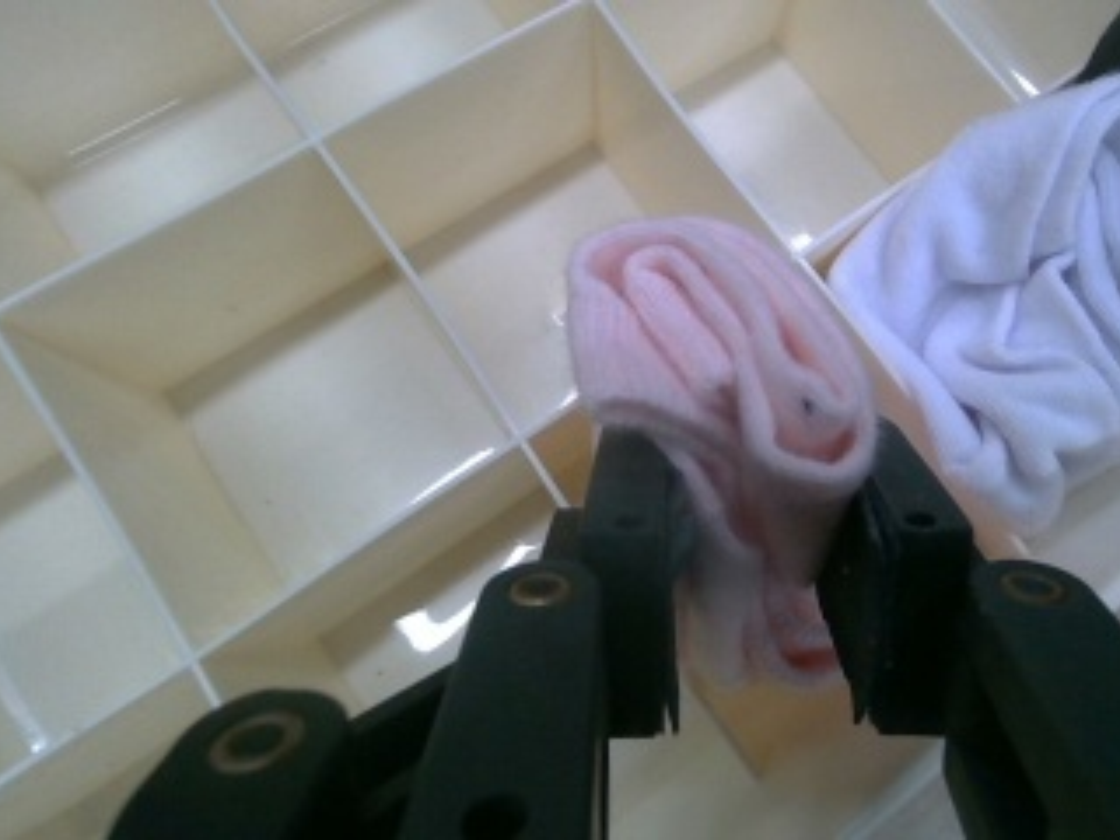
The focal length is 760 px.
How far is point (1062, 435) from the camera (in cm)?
11.7
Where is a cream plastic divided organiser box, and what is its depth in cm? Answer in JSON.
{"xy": [365, 316], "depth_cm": 16.9}
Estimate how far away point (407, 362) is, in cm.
16.8
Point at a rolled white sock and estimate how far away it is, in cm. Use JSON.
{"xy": [1055, 295], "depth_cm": 12.2}
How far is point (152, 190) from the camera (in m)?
0.17
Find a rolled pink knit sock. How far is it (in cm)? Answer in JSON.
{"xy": [726, 372], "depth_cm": 8.6}
